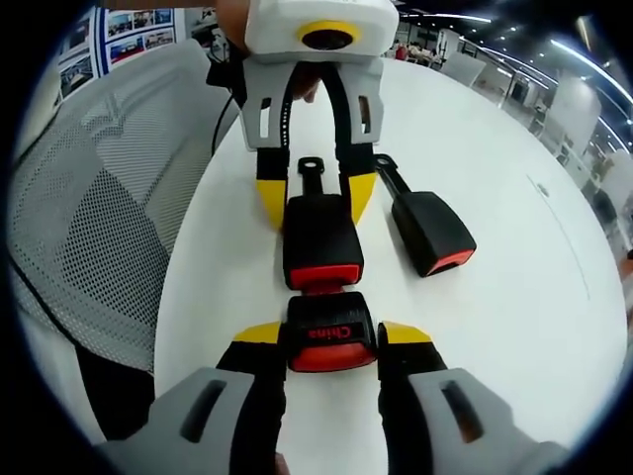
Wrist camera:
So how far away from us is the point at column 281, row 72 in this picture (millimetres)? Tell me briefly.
Roughly 95 mm.
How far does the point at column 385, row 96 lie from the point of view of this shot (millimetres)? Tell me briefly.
Around 388 mm.
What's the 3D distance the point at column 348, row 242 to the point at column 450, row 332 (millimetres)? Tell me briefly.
104 mm
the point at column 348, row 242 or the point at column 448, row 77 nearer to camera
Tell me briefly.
The point at column 348, row 242 is the nearer one.
